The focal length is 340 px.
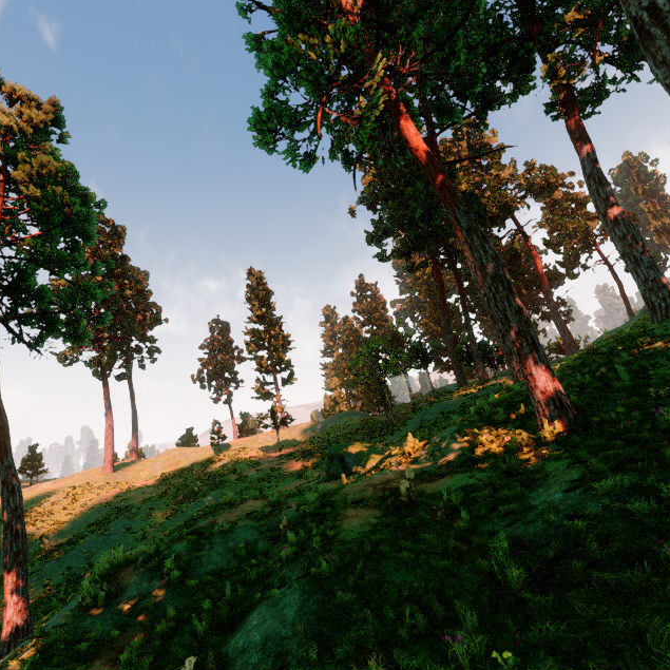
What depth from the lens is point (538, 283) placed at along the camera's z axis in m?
46.1

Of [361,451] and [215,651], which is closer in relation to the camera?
[215,651]

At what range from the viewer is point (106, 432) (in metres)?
34.7

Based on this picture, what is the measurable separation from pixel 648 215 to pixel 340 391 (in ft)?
234

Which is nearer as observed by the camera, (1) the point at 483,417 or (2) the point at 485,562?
(2) the point at 485,562

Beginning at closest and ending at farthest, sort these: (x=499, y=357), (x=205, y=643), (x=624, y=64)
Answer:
(x=205, y=643)
(x=624, y=64)
(x=499, y=357)

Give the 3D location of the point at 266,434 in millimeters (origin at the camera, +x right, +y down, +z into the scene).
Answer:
(-8967, 13031, 44316)

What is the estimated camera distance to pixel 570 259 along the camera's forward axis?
5129 centimetres

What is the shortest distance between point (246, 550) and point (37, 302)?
47.2 feet

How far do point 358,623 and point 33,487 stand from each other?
48843mm

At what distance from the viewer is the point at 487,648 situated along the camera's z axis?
3.26 metres

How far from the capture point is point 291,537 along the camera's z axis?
6.70 m

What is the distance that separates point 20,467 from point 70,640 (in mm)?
59305

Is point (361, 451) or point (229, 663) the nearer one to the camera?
point (229, 663)

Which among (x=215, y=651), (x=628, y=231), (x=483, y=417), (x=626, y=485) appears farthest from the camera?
(x=628, y=231)

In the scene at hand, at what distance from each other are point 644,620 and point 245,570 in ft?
24.3

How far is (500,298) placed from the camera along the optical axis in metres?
8.02

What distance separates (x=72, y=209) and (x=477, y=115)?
27.8 meters

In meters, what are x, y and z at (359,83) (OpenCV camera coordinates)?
(0.74, -7.58, 10.21)

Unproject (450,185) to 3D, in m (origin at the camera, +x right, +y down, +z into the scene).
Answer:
(3.05, -3.96, 8.93)

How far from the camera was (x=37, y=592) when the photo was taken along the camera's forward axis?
52.9 feet

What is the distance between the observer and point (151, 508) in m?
21.2

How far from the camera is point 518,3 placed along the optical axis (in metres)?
18.8
